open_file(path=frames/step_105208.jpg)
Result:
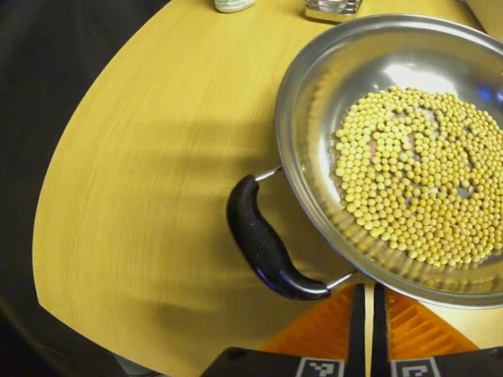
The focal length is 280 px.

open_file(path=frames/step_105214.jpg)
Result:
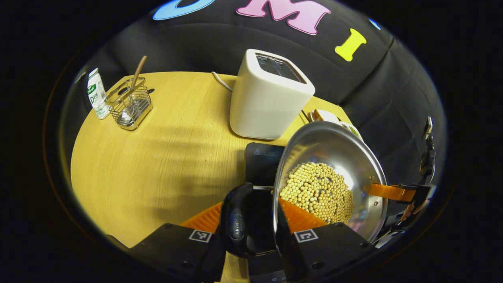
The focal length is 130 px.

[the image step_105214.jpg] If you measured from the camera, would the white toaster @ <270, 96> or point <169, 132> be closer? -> the white toaster @ <270, 96>
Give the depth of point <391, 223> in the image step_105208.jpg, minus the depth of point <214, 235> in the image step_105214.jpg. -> 4.5 inches
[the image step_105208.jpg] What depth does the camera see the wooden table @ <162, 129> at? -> 10.4 inches
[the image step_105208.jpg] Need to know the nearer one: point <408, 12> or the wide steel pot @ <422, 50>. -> the wide steel pot @ <422, 50>
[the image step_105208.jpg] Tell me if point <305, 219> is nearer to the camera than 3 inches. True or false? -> false
